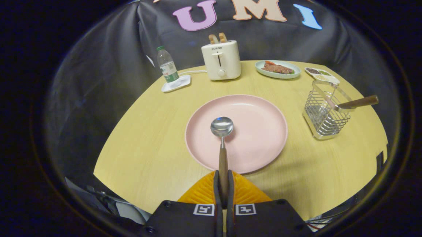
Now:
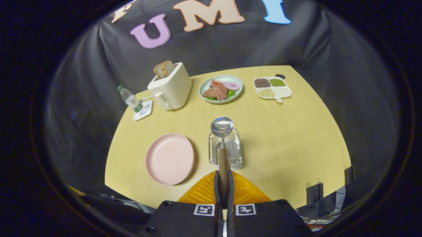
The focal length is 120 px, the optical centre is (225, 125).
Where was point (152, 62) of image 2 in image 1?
[191, 44]
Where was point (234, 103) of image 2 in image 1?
[295, 81]
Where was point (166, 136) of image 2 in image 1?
[224, 99]
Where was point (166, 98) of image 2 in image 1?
[223, 62]
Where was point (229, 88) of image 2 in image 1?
[287, 68]
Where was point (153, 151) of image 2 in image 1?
[201, 117]
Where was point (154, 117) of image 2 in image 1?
[194, 89]
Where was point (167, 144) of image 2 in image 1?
[225, 109]
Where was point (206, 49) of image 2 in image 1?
[252, 38]
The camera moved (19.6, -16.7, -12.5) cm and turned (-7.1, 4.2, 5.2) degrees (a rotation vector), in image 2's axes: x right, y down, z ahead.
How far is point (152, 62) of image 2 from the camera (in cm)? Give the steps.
Match in image 1: (191, 44)
Lens distortion: too large to triangulate
Depth ≈ 62.5 cm
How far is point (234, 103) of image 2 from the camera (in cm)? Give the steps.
Match in image 1: (295, 81)
Lens distortion: too large to triangulate
Depth ≈ 50.4 cm
